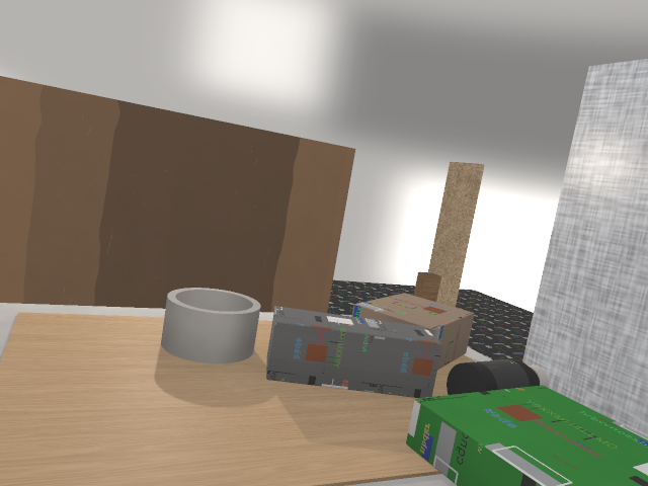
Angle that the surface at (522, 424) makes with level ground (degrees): 0 deg
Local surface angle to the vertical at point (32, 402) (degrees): 90 deg
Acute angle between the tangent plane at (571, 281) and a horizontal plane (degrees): 90 deg
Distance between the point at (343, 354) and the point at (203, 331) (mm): 130 millimeters
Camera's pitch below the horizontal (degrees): 7 deg
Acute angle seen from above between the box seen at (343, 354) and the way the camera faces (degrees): 83 deg
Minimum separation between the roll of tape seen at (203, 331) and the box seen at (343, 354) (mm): 15 millimeters
